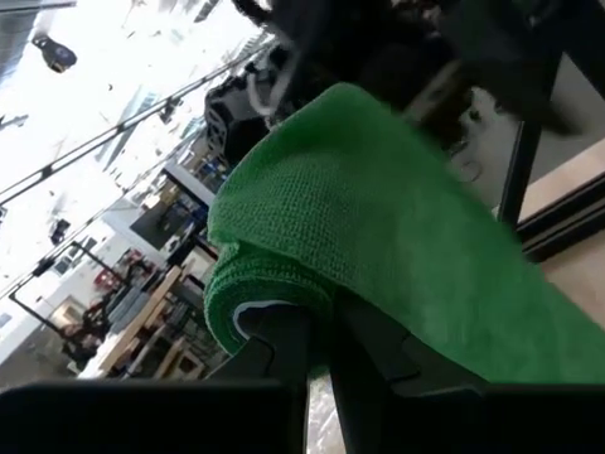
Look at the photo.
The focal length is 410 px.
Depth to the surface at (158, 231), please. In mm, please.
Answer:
4558 millimetres
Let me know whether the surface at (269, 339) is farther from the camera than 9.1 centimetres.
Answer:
No
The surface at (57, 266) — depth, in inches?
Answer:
168.8 inches
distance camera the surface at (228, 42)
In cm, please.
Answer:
535.5 centimetres
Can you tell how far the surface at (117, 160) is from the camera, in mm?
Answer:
4910 millimetres
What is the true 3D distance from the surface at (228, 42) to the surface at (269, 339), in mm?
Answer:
5909 millimetres
